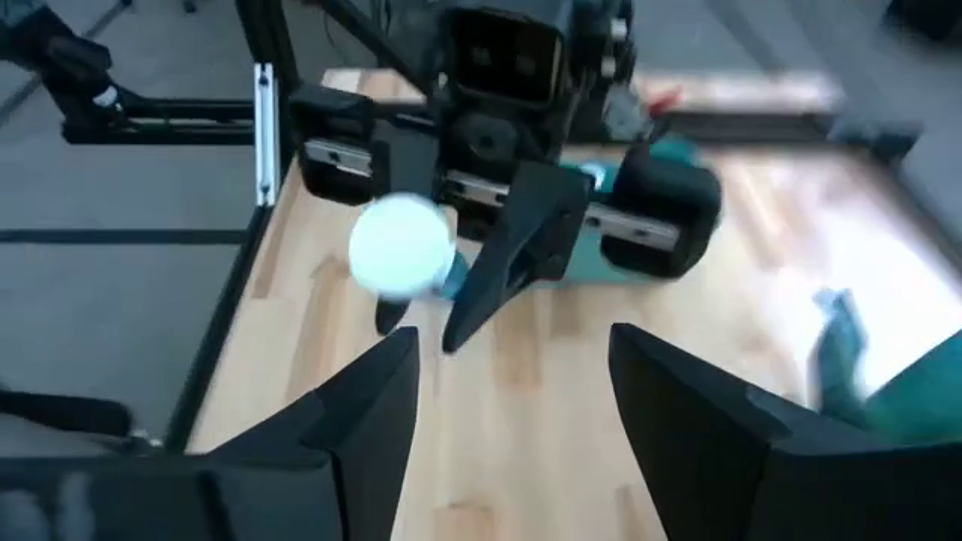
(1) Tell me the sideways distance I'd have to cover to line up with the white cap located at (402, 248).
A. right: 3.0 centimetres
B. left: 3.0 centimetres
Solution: B
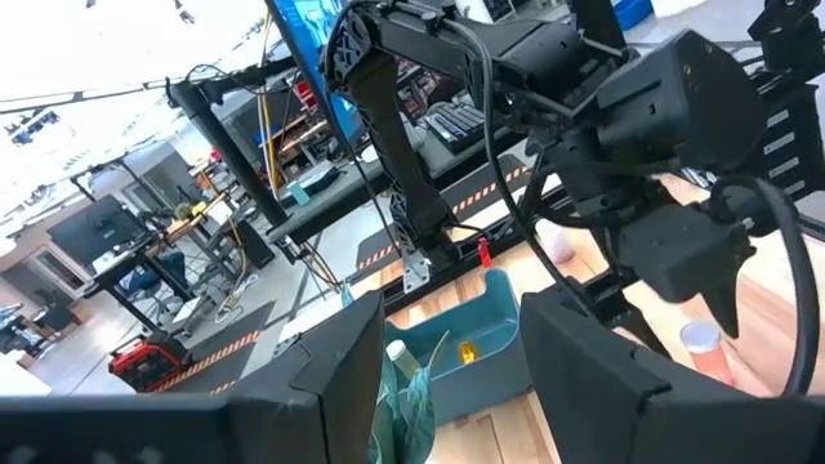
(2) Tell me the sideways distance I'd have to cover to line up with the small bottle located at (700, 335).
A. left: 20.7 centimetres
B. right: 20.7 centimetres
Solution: B
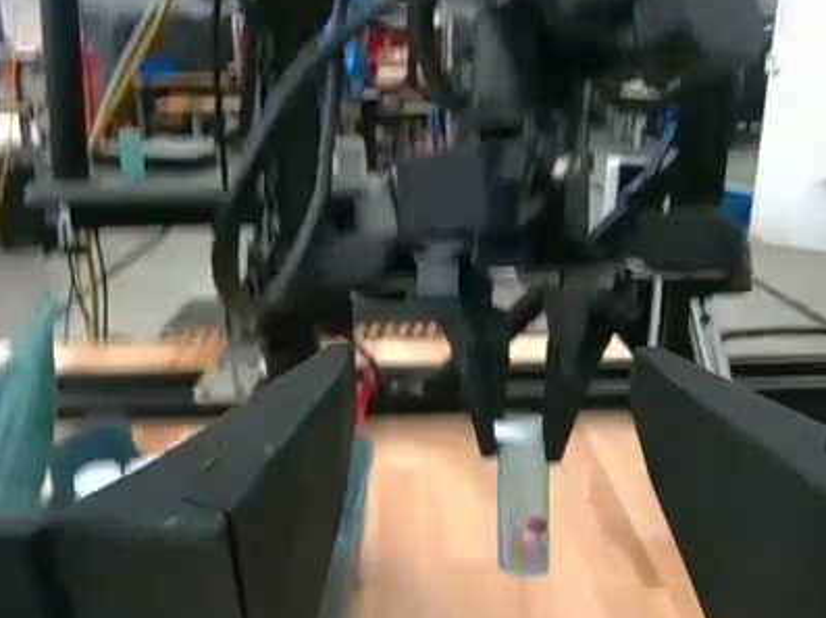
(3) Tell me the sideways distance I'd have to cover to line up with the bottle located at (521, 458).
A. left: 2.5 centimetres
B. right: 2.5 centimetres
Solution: B
